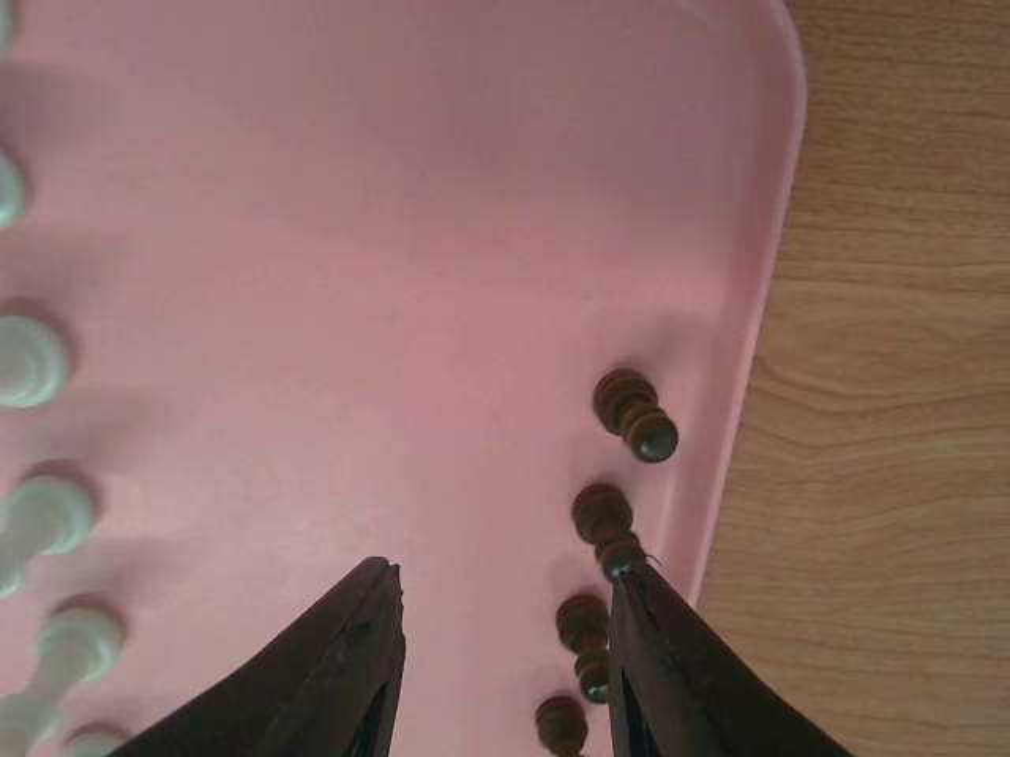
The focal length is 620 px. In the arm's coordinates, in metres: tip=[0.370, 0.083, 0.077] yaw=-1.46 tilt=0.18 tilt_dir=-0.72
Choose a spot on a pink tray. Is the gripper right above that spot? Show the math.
Pink tray: at (349, 245)
Spot straight below the gripper: (481, 432)
Offset right in the picture ≈ -0.029 m
Offset up in the picture ≈ 0.047 m
Picture right, in the arm's axes = (cos(yaw), sin(yaw)) = (cos(-1.46), sin(-1.46)) = (0.111, -0.994)
Picture up, in the arm's axes = (-sin(yaw), cos(yaw)) = (0.994, 0.111)
Move = offset right × picture right + offset up × picture up = -0.029 × (0.111, -0.994) + 0.047 × (0.994, 0.111) = (0.043, 0.034) m
Target = tip + move = (0.370, 0.083) + (0.043, 0.034) = (0.413, 0.117) m
Distance to move = √(0.043² + 0.034²) = 0.055 m
Lined up (within 0.02 m)? 0.055 ≥ 0.02, so no
